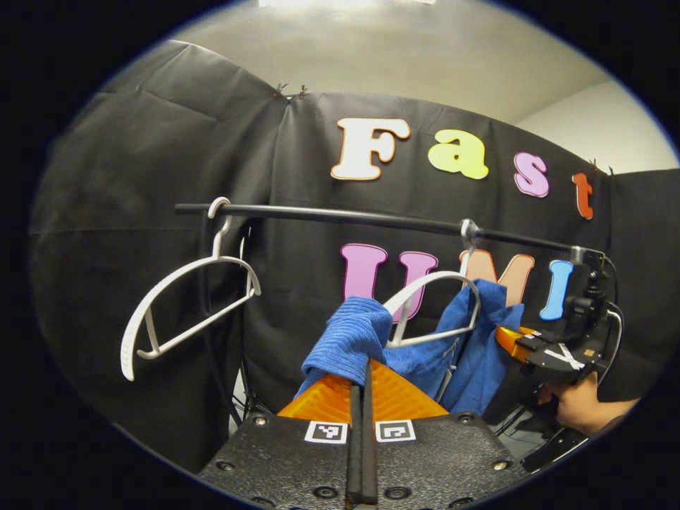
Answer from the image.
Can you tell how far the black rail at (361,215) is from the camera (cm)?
27.0 centimetres.

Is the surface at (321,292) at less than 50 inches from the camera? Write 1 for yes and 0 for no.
1

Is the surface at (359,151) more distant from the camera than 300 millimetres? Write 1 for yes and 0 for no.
1

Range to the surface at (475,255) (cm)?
63.5 centimetres.

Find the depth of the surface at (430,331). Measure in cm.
69.1 centimetres.

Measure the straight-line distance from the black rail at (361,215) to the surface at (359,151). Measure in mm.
592 millimetres.

